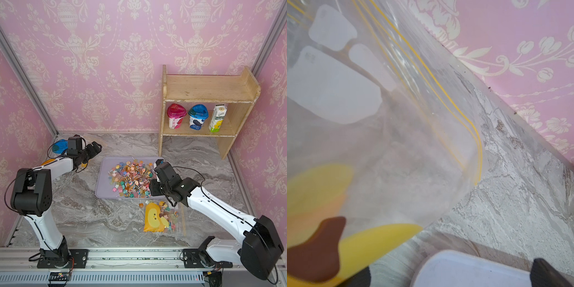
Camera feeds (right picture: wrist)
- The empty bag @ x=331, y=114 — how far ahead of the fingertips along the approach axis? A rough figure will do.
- ~9 cm.
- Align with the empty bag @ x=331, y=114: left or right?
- Left.
